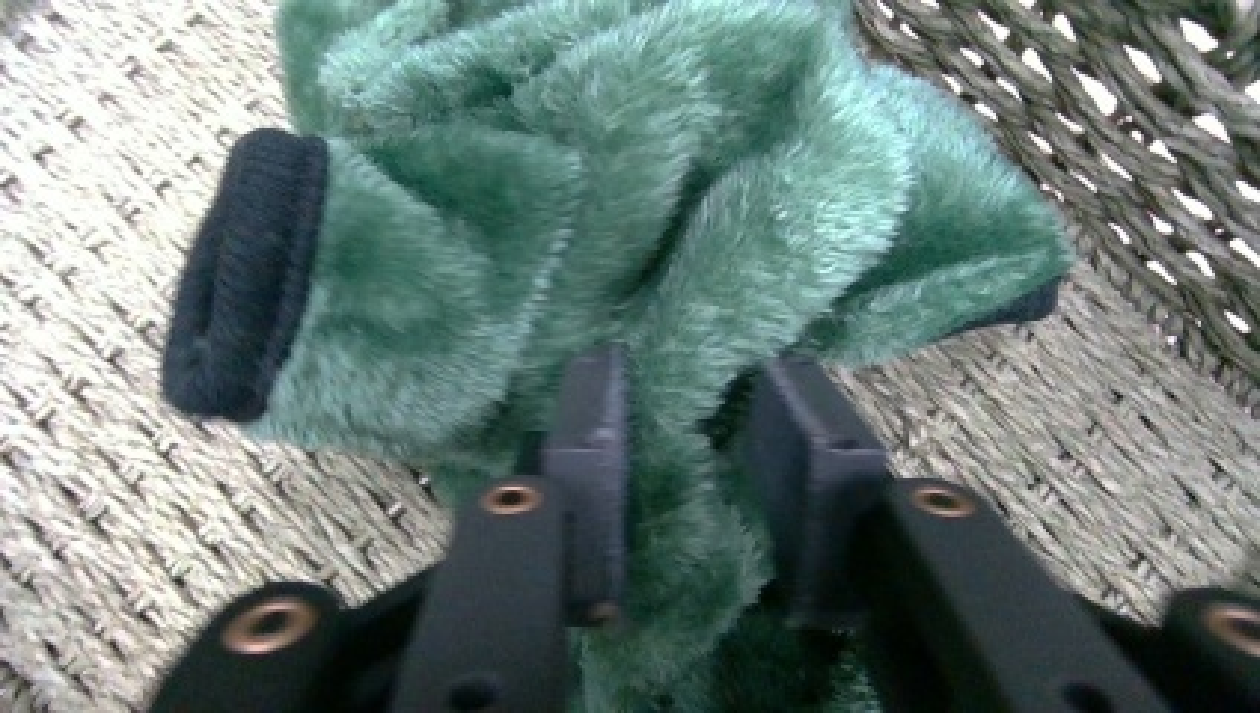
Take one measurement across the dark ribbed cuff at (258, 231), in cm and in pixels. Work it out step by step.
True size ≈ 4.2 cm
Edge pixels: (212, 415), (283, 132)
Size in the image = √((283 - 212)² + (415 - 132)²) = 292 px
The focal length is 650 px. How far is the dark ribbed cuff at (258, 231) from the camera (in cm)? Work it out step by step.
Depth = focal length · true size / size in the image = 650 · 4.2 / 292 = 9.3 cm
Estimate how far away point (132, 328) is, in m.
0.16
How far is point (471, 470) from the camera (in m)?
0.13
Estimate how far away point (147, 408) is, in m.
0.16
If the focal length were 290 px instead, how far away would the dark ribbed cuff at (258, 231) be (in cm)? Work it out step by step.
Depth = focal length · true size / size in the image = 290 · 4.2 / 292 = 4.2 cm
